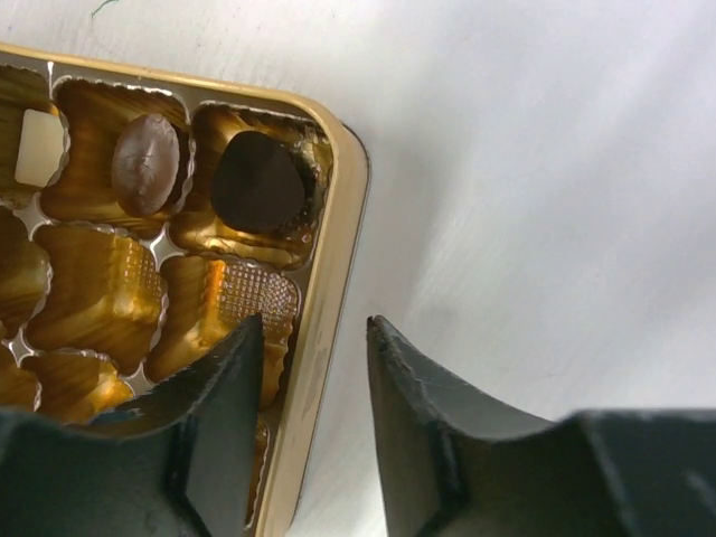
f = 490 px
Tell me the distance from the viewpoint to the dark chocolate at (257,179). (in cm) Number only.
15.4

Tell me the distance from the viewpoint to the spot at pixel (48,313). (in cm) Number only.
15.2

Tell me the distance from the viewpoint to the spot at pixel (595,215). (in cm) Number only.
17.0

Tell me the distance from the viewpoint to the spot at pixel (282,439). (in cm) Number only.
13.9

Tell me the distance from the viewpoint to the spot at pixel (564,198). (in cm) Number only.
17.0

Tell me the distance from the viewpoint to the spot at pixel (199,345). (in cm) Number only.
17.8

